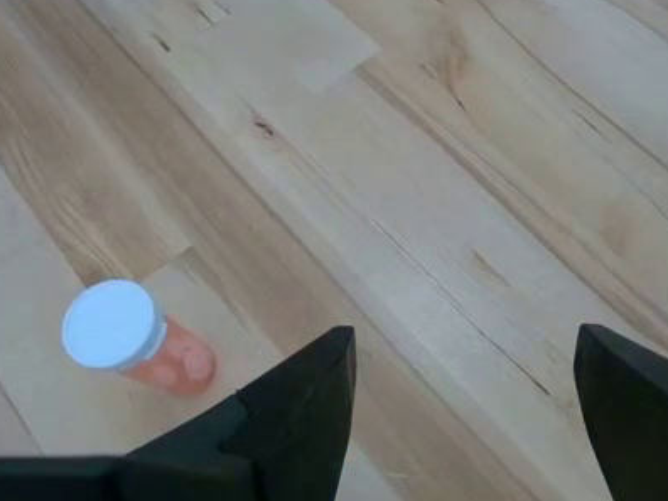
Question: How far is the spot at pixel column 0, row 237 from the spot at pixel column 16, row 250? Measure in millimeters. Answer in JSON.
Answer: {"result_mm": 11}

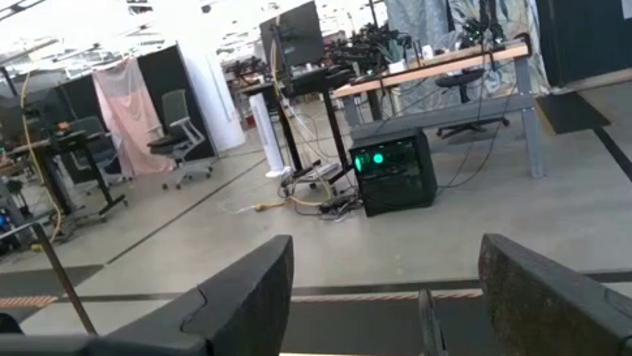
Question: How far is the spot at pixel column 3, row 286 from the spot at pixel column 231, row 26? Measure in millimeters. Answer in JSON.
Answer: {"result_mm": 3484}

